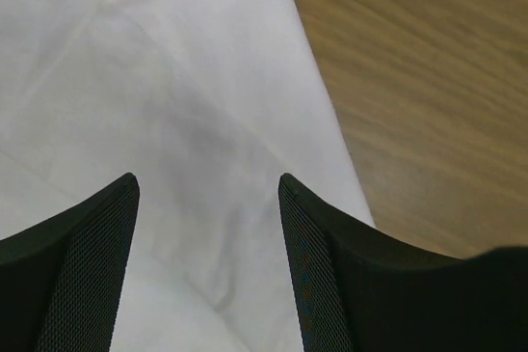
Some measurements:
what's the forward distance to the white cloth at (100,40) from the fingertips along the approach axis
I need it in cm. A rough figure will do. Number only.
9

Looking at the image, is the white cloth situated on the gripper's left or right?
left

